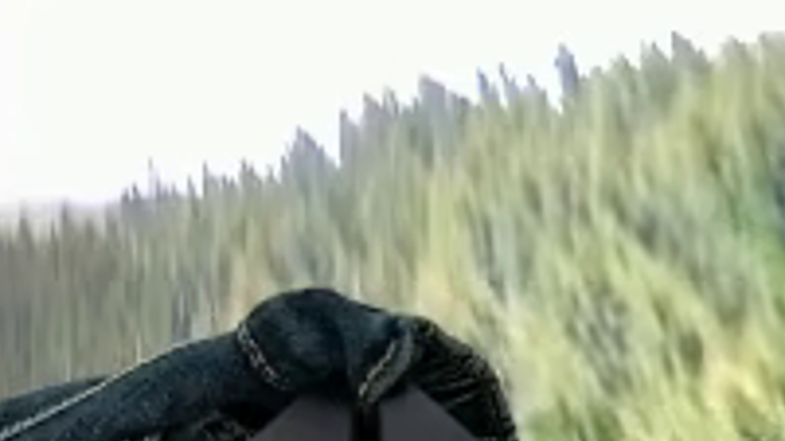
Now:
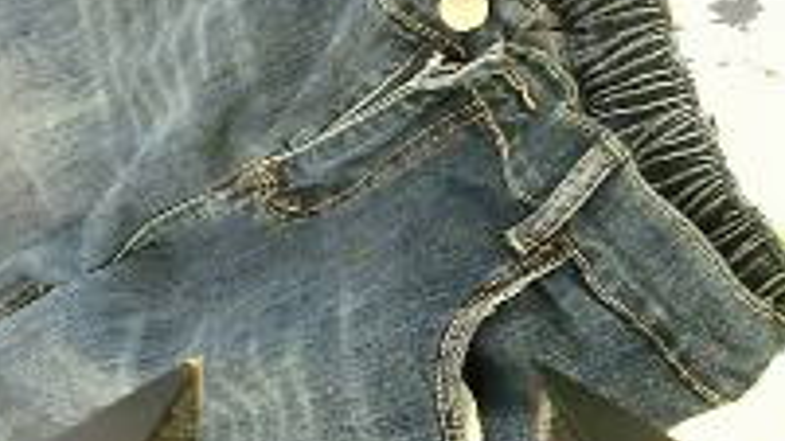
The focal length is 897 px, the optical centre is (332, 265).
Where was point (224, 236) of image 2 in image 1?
out of view
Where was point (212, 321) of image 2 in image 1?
out of view
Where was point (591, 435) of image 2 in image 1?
on the gripper
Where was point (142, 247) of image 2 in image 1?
out of view
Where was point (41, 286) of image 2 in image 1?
out of view
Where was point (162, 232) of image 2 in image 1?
out of view
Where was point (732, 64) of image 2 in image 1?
out of view
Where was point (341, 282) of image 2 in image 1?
out of view
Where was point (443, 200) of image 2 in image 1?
out of view
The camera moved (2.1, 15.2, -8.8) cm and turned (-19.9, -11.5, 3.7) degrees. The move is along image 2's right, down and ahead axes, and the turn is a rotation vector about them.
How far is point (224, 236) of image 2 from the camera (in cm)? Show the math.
Match in image 1: out of view, so can't triangulate
Estimated depth: about 39.6 cm
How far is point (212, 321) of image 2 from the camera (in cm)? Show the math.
Match in image 1: out of view, so can't triangulate
Estimated depth: about 38.4 cm
